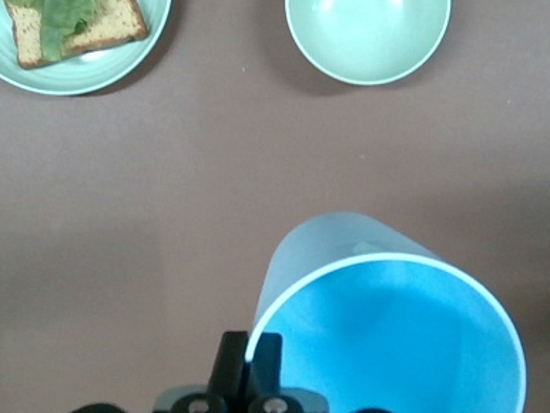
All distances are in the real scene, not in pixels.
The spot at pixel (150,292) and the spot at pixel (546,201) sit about 38.4cm from each other.
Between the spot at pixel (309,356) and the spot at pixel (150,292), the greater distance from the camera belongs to the spot at pixel (150,292).
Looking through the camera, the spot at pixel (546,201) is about 51.5cm away.
